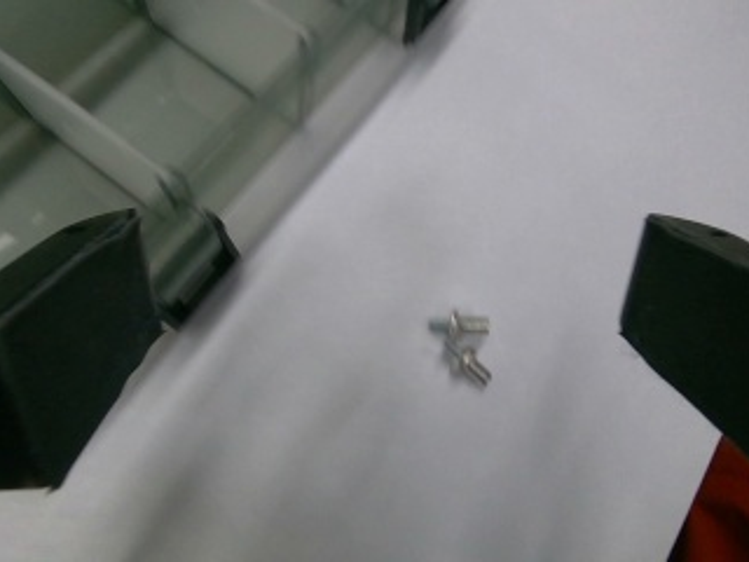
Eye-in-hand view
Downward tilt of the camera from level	72 deg
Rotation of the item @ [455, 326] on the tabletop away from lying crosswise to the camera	1 deg
